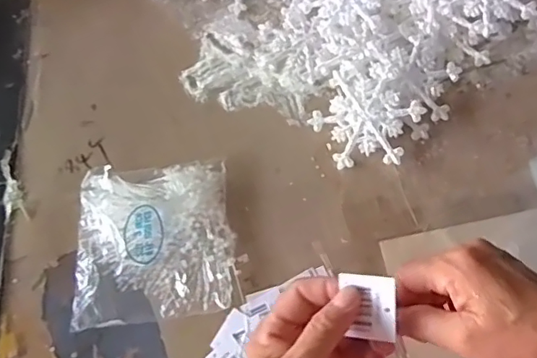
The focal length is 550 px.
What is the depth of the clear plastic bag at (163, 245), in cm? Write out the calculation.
Edge pixels: (105, 165), (105, 325)
Real size ≈ 14.0 cm
Size in the image = 325 - 165 = 160 px
Distance = focal length × real size / size in the image = 550 × 14.0 / 160 = 48.1 cm
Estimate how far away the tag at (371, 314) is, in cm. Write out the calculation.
Edge pixels: (367, 274), (367, 340)
Real size ≈ 4.0 cm
Size in the image = 340 - 274 = 66 px
Distance = focal length × real size / size in the image = 550 × 4.0 / 66 = 33.3 cm
